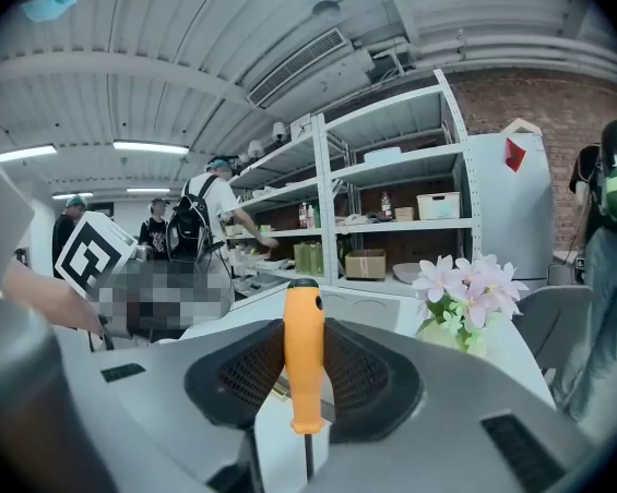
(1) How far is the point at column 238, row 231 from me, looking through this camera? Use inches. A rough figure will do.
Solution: 88 inches
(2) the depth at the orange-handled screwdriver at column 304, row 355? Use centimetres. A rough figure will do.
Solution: 10 centimetres
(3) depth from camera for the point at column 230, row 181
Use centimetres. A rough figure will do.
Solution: 214 centimetres
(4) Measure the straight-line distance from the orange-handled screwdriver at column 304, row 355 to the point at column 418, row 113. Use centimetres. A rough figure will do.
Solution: 158 centimetres
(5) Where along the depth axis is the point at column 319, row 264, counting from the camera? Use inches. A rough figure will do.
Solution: 56 inches
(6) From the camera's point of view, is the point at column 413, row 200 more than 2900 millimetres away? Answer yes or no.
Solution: no
